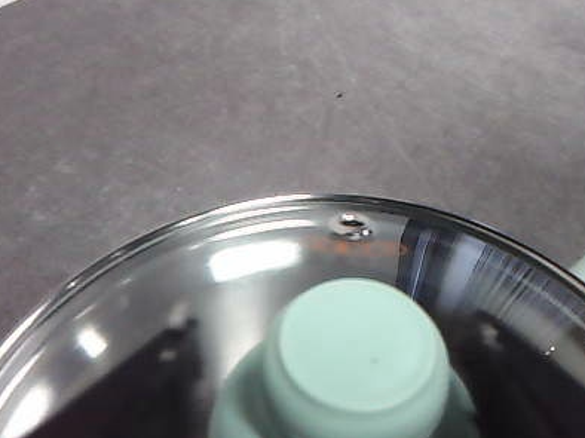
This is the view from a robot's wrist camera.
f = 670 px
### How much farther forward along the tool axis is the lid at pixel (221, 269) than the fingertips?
Around 5.1 cm forward.

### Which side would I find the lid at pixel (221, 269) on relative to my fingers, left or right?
Should be left.

